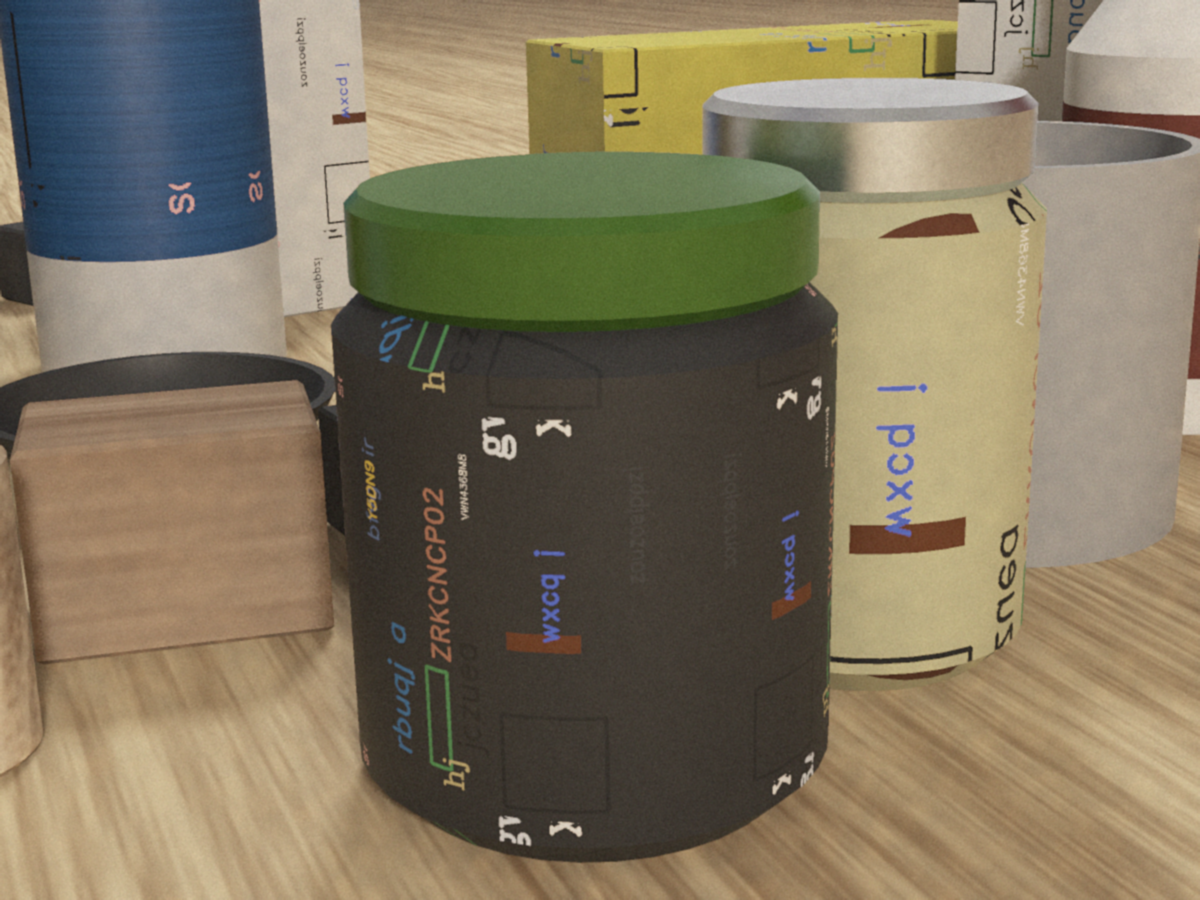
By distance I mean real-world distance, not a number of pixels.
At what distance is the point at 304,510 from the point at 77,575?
4.3 centimetres

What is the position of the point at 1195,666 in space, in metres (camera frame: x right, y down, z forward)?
(0.108, 0.039, 0.303)

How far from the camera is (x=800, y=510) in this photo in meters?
0.237

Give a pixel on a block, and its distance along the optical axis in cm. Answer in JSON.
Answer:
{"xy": [171, 520], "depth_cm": 31.1}

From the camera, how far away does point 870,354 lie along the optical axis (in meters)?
0.272

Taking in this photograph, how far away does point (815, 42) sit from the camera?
20.59 inches

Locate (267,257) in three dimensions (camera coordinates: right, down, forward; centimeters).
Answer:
(-10.2, -5.9, 51.4)

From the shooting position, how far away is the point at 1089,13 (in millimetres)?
494

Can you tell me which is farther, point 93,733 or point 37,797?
point 93,733

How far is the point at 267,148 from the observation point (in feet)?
1.679

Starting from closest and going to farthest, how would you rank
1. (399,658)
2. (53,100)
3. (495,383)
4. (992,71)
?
(495,383), (399,658), (53,100), (992,71)

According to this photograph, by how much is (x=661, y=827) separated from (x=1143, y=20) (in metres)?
0.276

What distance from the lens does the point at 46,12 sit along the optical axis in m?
0.467

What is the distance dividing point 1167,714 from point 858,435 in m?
0.073

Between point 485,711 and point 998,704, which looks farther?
point 998,704

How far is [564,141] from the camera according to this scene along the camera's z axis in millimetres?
529

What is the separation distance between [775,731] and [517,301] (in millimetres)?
75

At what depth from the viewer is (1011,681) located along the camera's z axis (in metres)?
0.299
